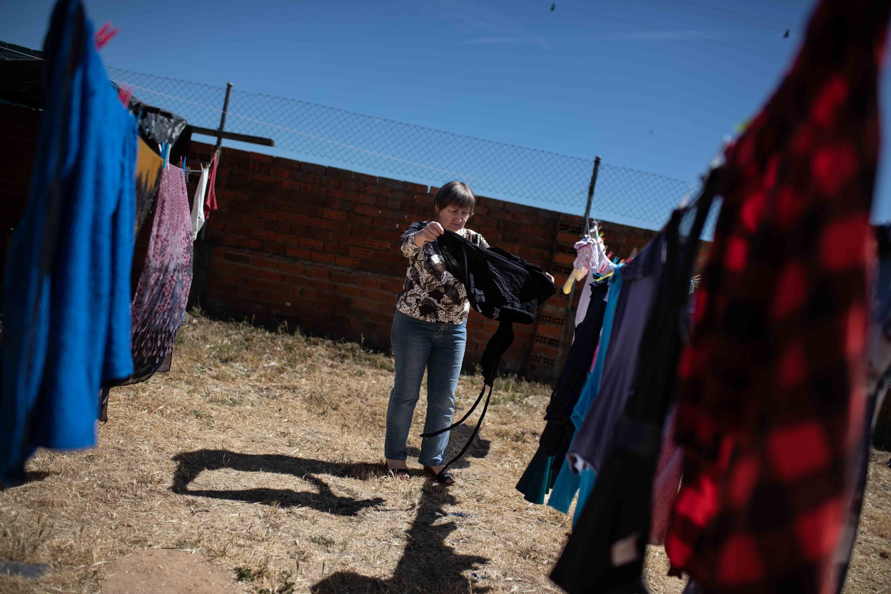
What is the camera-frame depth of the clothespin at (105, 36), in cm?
176.1
